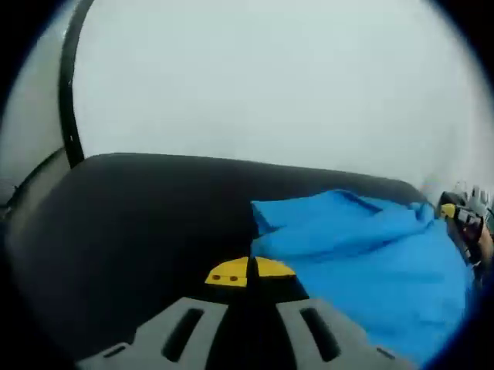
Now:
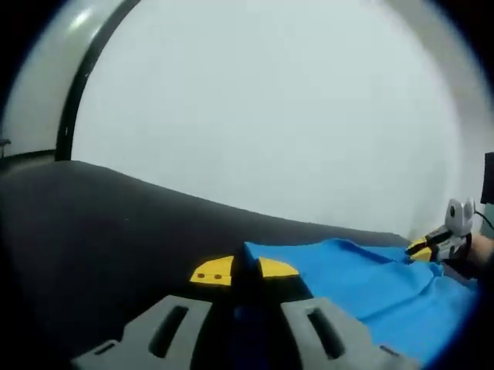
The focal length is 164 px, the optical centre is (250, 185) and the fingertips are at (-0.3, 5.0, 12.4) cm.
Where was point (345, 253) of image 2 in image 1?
[346, 204]
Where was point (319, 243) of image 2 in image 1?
[321, 193]
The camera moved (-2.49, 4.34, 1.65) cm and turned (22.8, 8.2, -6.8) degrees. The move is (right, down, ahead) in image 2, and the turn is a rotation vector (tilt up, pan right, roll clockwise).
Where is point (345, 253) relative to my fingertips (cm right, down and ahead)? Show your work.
Same point in image 1: (346, 204)
Lens distortion: too large to triangulate
Estimated depth ≈ 17.9 cm
Right of the camera ≈ 12.7 cm
Down from the camera ≈ 9.2 cm
From the fingertips = (right, down, depth) − fingertips = (12.7, 9.2, 17.9) − (-0.3, 5.0, 12.4) = (13.0, 4.2, 5.5) cm
Is that point where the fingertips would close? no
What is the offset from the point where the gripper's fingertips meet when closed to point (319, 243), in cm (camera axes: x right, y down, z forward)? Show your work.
Same point in image 1: (321, 193)
Lens distortion: too large to triangulate
Estimated depth ≈ 19.6 cm
Right of the camera ≈ 9.3 cm
Down from the camera ≈ 7.8 cm
From the fingertips = (right, down, depth) − fingertips = (9.3, 7.8, 19.6) − (-0.3, 5.0, 12.4) = (9.6, 2.8, 7.2) cm
Is that point where the fingertips would close? no
